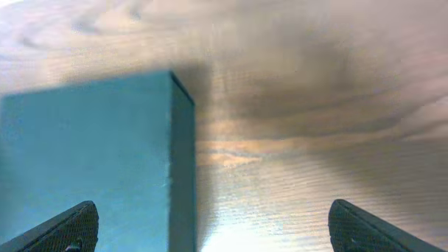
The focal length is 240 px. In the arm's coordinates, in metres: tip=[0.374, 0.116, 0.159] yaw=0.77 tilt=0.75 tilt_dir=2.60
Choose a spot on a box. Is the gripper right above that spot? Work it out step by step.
Box: pixel (93, 138)
Where the gripper would land: (247, 209)
Gap right in the picture ≈ -0.130 m
Gap up in the picture ≈ 0.062 m
Picture right, in the arm's axes = (cos(yaw), sin(yaw)) = (cos(0.77), sin(0.77)) = (0.718, 0.696)
Picture up, in the arm's axes = (-sin(yaw), cos(yaw)) = (-0.696, 0.718)
Move = gap right × picture right + gap up × picture up = -0.130 × (0.718, 0.696) + 0.062 × (-0.696, 0.718) = (-0.136, -0.046) m
Target = tip + move = (0.374, 0.116) + (-0.136, -0.046) = (0.238, 0.070) m
Length of the move = √((-0.136)² + (-0.046)²) = 0.144 m
Lined up (within 0.02 m)? 0.144 ≥ 0.02, so no
